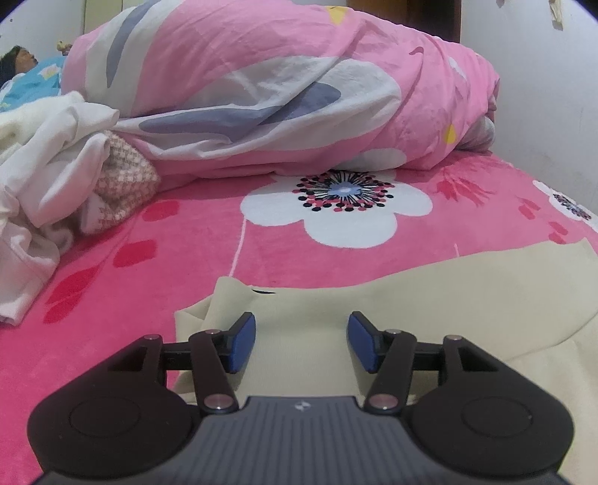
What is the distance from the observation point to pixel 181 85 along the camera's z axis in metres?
0.266

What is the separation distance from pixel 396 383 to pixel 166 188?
0.357 metres

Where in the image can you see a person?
(22, 71)

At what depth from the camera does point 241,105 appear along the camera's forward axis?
28.2 centimetres

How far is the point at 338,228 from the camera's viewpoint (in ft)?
0.925

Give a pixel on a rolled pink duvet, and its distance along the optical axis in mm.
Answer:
(280, 86), 275 mm

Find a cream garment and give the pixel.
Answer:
(430, 299)

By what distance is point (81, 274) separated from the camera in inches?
8.01

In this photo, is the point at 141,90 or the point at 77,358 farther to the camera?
the point at 141,90

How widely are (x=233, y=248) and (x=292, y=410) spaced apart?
20.7cm

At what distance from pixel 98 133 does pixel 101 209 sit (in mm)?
87

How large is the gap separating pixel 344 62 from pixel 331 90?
0.053 metres

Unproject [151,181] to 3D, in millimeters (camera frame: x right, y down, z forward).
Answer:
(-185, -94, 303)

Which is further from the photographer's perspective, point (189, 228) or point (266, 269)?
point (189, 228)

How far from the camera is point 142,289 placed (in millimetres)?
196

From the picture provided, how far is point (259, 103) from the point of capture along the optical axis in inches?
11.06

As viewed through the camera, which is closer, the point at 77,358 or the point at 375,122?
the point at 77,358

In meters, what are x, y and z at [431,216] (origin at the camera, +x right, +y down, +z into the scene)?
(0.158, -0.048, 0.310)

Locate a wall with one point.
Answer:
[553, 93]

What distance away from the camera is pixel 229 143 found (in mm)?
297

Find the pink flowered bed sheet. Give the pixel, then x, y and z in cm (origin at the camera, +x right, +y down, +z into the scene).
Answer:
(150, 261), at (-13.5, 0.5, 22.6)

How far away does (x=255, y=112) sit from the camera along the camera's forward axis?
0.281 metres
